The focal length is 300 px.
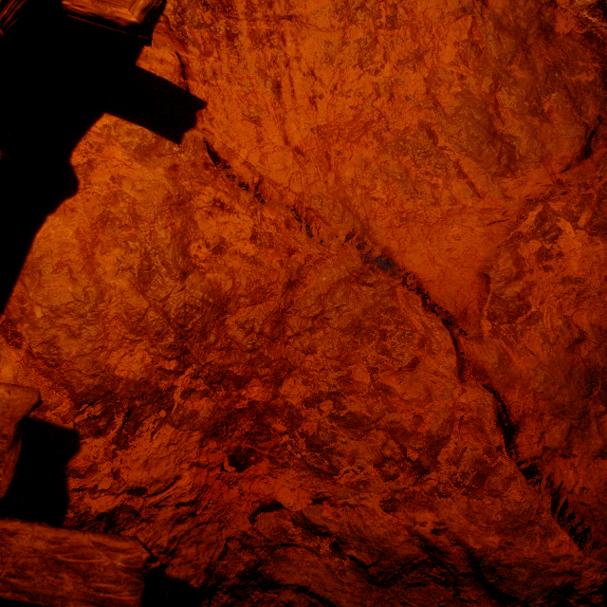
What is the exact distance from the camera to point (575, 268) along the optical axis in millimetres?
1263

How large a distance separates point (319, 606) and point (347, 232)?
1.51 meters

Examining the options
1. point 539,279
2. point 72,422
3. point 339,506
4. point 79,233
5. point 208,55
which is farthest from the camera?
point 208,55

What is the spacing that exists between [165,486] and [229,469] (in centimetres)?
23

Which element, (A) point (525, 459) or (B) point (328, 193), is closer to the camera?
(A) point (525, 459)

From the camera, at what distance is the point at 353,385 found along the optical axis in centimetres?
119

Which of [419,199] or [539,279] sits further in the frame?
[419,199]

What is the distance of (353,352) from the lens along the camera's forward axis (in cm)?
122

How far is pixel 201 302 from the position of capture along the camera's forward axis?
1.13 meters

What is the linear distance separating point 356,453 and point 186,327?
0.79 m

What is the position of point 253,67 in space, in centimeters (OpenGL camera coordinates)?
(-24, 114, -147)

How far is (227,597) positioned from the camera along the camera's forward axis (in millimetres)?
1123

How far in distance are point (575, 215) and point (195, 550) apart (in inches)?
80.7

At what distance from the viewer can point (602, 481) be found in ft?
3.56

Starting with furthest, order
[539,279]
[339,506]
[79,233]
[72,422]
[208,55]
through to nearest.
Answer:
[208,55] → [539,279] → [339,506] → [79,233] → [72,422]

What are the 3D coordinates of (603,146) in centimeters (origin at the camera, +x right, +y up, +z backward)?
(140, 73, -141)

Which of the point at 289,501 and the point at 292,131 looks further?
the point at 292,131

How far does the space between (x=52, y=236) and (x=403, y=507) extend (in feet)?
5.03

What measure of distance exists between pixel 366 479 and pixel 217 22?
215 cm

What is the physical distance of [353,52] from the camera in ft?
5.02

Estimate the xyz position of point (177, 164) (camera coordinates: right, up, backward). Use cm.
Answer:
(-49, 55, -119)

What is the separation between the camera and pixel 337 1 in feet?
5.05

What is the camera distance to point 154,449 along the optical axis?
102 centimetres
